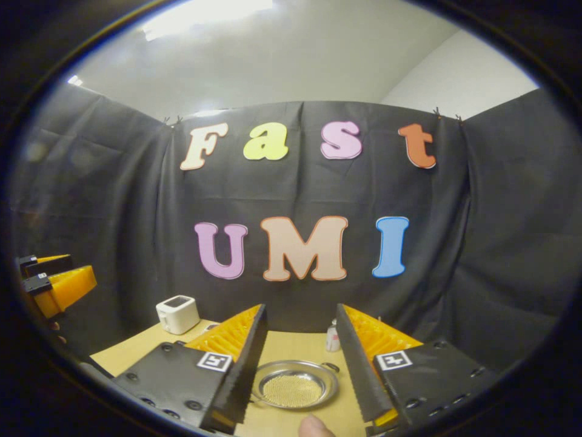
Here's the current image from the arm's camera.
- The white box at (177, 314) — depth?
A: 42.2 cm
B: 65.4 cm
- B: 65.4 cm
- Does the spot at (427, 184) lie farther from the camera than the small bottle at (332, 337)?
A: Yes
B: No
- A: Yes
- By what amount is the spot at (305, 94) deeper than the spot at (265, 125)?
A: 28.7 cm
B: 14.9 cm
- A: 28.7 cm
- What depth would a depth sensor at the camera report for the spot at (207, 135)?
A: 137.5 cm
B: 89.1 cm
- B: 89.1 cm
